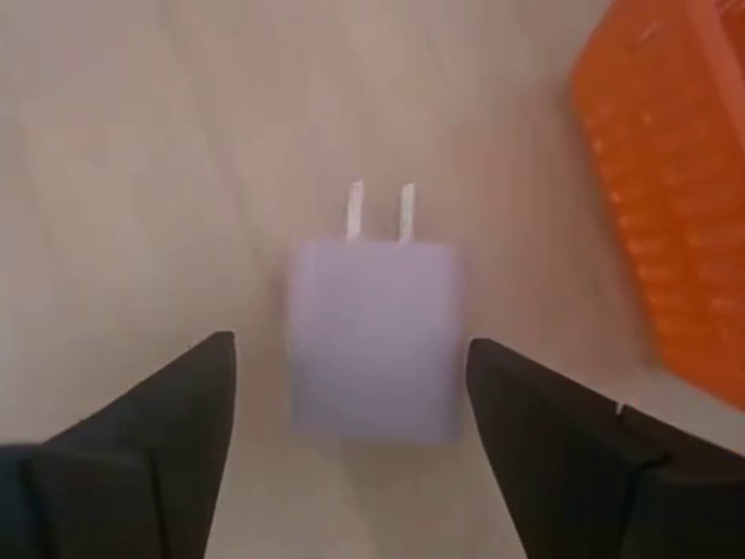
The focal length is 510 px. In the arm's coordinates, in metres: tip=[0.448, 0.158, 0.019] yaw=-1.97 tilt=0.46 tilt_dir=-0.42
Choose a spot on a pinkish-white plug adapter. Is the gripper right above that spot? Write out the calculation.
Pinkish-white plug adapter: pixel (377, 333)
Spot straight below the gripper: (361, 364)
Error right in the image ≈ 0.004 m
Error up in the image ≈ 0.007 m
Image right, in the arm's axes = (cos(yaw), sin(yaw)) = (cos(-1.97), sin(-1.97)) = (-0.389, -0.921)
Image up, in the arm's axes = (-sin(yaw), cos(yaw)) = (0.921, -0.389)
Move = error right × image right + error up × image up = 0.004 × (-0.389, -0.921) + 0.007 × (0.921, -0.389) = (0.005, -0.006) m
Goal = tip + move = (0.448, 0.158) + (0.005, -0.006) = (0.453, 0.152) m
Length of the move = √(0.005² + (-0.006)²) = 0.008 m
Lined up (within 0.02 m)? 0.008 < 0.02, so yes
